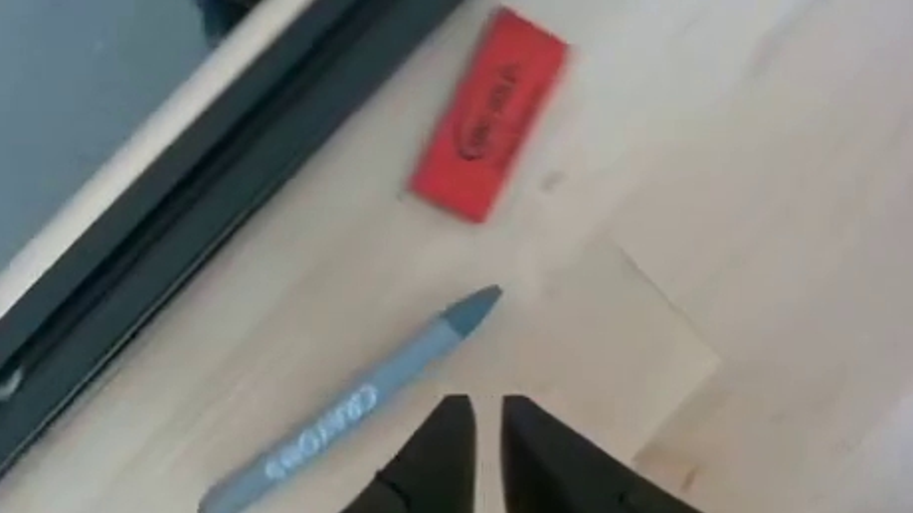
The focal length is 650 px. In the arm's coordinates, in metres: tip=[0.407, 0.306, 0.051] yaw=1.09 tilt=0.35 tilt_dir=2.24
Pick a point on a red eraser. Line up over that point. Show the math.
Red eraser: pixel (488, 114)
Spot straight below the gripper: (443, 388)
Offset right in the image ≈ 0.009 m
Offset up in the image ≈ 0.065 m
Image right, in the arm's axes = (cos(yaw), sin(yaw)) = (cos(1.09), sin(1.09)) = (0.462, 0.887)
Image up, in the arm's axes = (-sin(yaw), cos(yaw)) = (-0.887, 0.462)
Move = offset right × image right + offset up × image up = 0.009 × (0.462, 0.887) + 0.065 × (-0.887, 0.462) = (-0.053, 0.038) m
Goal = tip + move = (0.407, 0.306) + (-0.053, 0.038) = (0.354, 0.344) m
Length of the move = √((-0.053)² + 0.038²) = 0.065 m
Lined up already (within 0.02 m)? 0.065 ≥ 0.02, so no
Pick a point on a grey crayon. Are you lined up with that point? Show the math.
Grey crayon: pixel (351, 408)
Spot straight below the gripper: (443, 388)
Offset right in the image ≈ -0.022 m
Offset up in the image ≈ -0.005 m
Image right, in the arm's axes = (cos(yaw), sin(yaw)) = (cos(1.09), sin(1.09)) = (0.462, 0.887)
Image up, in the arm's axes = (-sin(yaw), cos(yaw)) = (-0.887, 0.462)
Move = offset right × image right + offset up × image up = -0.022 × (0.462, 0.887) + (-0.005) × (-0.887, 0.462) = (-0.006, -0.022) m
Goal = tip + move = (0.407, 0.306) + (-0.006, -0.022) = (0.401, 0.284) m
Length of the move = √((-0.006)² + (-0.022)²) = 0.023 m
Lined up (within 0.02 m)? 0.023 ≥ 0.02, so no
